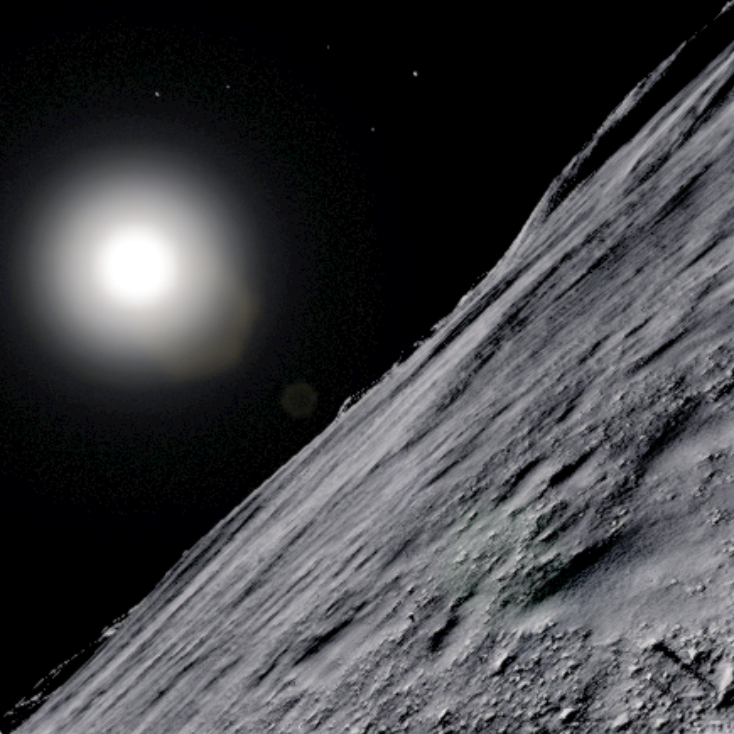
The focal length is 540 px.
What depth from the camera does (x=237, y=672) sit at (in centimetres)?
877

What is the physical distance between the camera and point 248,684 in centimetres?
766

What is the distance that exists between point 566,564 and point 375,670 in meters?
2.21

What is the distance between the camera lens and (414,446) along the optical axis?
1529 cm

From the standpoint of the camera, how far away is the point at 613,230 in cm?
2105

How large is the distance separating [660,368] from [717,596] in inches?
166

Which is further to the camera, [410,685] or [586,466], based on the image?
[586,466]

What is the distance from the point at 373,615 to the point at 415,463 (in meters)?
6.69

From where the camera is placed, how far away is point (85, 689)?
4037 centimetres

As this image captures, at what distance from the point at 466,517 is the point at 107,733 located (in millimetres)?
13524

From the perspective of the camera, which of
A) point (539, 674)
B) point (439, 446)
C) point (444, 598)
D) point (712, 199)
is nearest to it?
point (539, 674)

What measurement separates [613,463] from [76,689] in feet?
194

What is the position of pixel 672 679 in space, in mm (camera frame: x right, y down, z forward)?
(1570, 1619, 2662)

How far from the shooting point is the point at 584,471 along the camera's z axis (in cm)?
561

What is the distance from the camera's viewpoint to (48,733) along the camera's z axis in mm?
31053

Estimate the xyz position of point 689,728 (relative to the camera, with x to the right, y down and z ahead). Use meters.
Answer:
(1.49, 1.68, 2.37)

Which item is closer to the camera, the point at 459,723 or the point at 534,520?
the point at 459,723

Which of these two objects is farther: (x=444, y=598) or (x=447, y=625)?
(x=444, y=598)

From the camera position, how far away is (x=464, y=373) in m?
19.7

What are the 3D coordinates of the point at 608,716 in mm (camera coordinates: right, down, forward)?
(1285, 1872, 2716)

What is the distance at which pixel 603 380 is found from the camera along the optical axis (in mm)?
7894

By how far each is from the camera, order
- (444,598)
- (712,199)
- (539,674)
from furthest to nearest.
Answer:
1. (712,199)
2. (444,598)
3. (539,674)

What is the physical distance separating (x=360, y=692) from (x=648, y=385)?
470cm
